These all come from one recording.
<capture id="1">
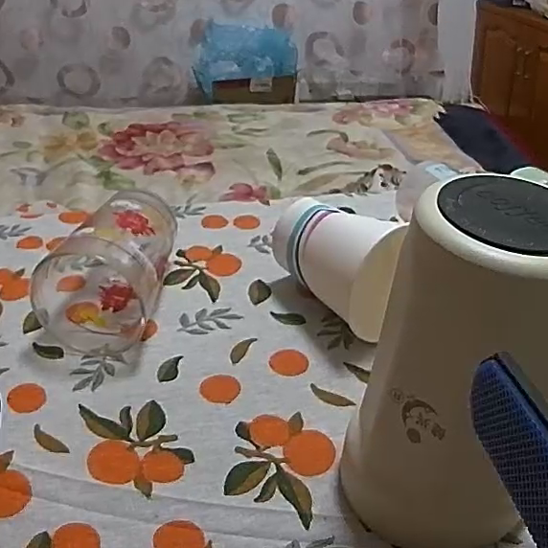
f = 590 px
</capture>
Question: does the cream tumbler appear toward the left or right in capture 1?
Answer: Right

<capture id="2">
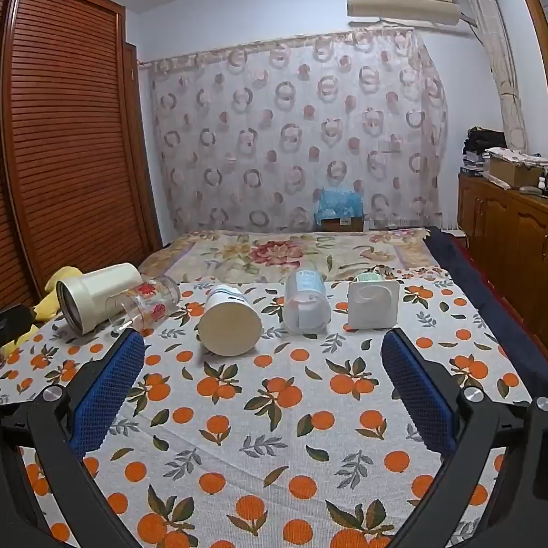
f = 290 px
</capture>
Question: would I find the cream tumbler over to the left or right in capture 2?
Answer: Left

